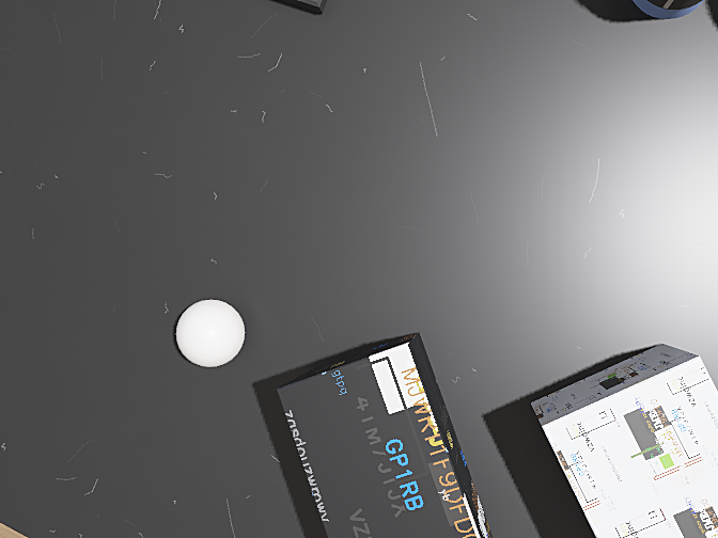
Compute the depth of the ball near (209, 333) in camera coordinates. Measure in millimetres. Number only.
418
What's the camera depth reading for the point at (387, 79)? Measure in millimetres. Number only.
444
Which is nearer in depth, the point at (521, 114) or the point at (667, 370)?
point at (667, 370)
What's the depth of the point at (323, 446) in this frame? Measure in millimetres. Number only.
371
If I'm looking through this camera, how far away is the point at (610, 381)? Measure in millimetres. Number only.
385
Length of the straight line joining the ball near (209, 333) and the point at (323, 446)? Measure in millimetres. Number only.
97
